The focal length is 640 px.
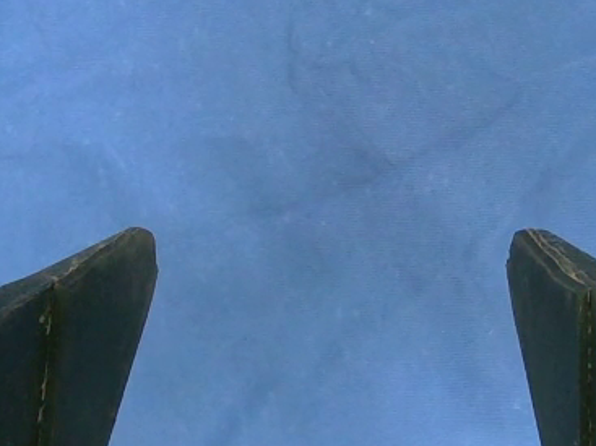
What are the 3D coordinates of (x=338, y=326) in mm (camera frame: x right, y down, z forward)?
(18, 43, 272)

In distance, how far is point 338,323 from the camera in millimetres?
271

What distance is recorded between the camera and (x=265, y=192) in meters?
0.267

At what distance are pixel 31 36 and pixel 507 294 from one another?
0.733 ft

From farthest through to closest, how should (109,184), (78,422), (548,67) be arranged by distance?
(109,184) → (548,67) → (78,422)

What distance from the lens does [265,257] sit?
10.65 inches

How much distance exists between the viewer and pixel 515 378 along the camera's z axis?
0.879ft

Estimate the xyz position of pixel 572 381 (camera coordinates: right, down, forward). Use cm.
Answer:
(4.6, 2.7, 10.5)

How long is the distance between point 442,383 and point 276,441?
0.243 feet

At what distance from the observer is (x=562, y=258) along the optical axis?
0.113 meters

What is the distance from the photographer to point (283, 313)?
0.273m

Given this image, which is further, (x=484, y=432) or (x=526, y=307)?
(x=484, y=432)

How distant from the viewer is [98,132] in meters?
0.269

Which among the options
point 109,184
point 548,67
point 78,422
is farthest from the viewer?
point 109,184

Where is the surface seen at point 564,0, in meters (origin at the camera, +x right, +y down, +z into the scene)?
(0.110, -0.092, 0.247)

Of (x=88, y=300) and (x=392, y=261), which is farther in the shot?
(x=392, y=261)

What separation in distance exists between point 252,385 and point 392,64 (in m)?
0.146

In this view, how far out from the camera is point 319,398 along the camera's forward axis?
276 millimetres

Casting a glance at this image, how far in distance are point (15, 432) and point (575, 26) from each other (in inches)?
9.57

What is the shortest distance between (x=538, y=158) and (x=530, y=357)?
0.483ft

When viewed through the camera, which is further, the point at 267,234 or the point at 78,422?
the point at 267,234

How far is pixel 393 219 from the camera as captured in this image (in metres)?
0.264

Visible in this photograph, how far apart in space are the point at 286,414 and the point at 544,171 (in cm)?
14.9
